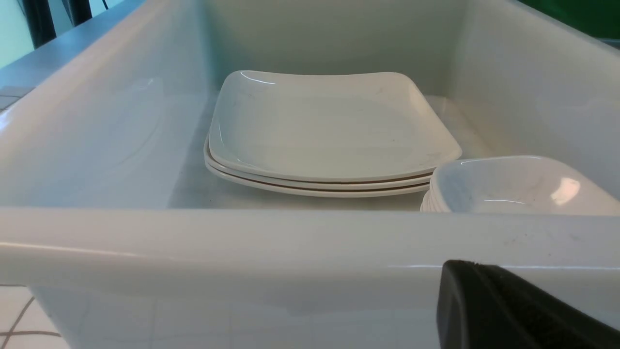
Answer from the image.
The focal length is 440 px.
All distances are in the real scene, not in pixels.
**Question:** Please give distance of the spot at column 452, row 101 from the spot at column 160, row 257. Answer in a sentence.
**Answer:** The spot at column 452, row 101 and the spot at column 160, row 257 sit about 526mm from each other.

**Question:** depth from camera for the spot at column 255, row 236
Answer in a sentence.
**Answer:** From the look of it, the spot at column 255, row 236 is 132mm from the camera.

**Question:** distance from camera to the spot at column 246, row 54? Answer in a sentence.
**Answer:** The distance from the camera to the spot at column 246, row 54 is 581mm.

